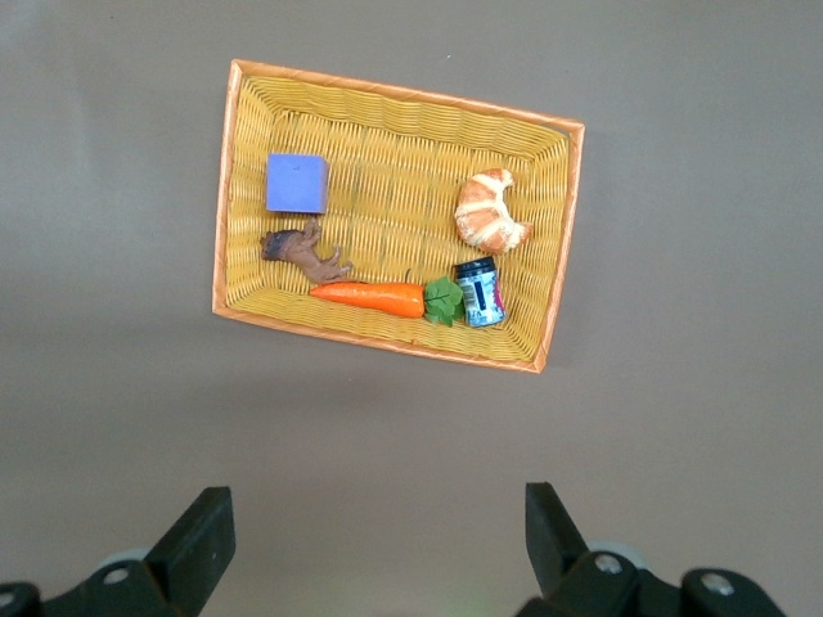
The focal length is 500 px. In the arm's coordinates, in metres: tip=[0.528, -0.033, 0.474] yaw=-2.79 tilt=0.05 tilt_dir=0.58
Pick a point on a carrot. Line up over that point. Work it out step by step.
Carrot: at (399, 298)
Where the gripper would land: (418, 314)
Error right in the image ~ -0.023 m
Error up in the image ~ 0.018 m
Image right, in the arm's axes = (cos(yaw), sin(yaw)) = (cos(-2.79), sin(-2.79)) = (-0.939, -0.344)
Image up, in the arm's axes = (-sin(yaw), cos(yaw)) = (0.344, -0.939)
Move = error right * image right + error up * image up = -0.023 * (-0.939, -0.344) + 0.018 * (0.344, -0.939) = (0.028, -0.009) m
Target = tip + move = (0.528, -0.033) + (0.028, -0.009) = (0.556, -0.042) m
Length of the move = sqrt(0.028**2 + (-0.009)**2) = 0.029 m
Already lined up (within 0.02 m)? 0.029 >= 0.02, so no
